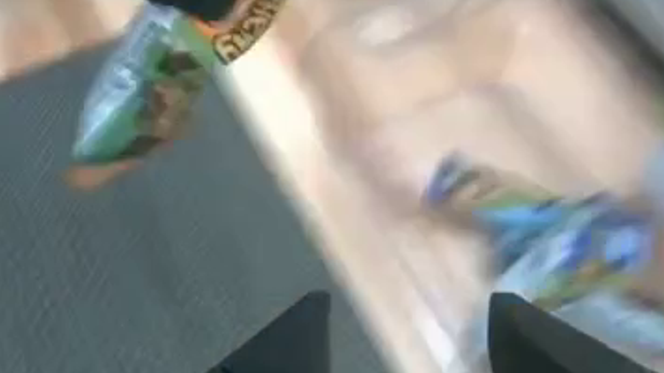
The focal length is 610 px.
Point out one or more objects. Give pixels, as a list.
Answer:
- bar (159, 68)

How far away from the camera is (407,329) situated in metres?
0.354

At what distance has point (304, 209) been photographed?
0.390m

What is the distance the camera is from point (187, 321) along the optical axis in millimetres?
355

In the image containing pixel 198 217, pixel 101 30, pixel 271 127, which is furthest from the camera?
pixel 101 30

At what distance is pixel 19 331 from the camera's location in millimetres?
351

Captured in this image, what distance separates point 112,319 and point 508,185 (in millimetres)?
249

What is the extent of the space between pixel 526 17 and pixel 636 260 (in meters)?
0.212

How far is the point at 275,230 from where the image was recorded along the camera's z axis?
0.382 m

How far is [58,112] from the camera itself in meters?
0.422

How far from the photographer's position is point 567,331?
0.087 meters

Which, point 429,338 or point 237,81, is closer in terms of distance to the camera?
point 429,338

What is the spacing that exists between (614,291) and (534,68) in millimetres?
183

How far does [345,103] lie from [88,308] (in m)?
0.212

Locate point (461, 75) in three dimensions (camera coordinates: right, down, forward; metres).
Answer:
(0.095, -0.080, 0.441)

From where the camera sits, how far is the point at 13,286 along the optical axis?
0.364 metres

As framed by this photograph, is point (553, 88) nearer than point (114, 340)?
No

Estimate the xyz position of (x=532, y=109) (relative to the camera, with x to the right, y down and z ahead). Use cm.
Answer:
(14.2, -5.5, 42.8)
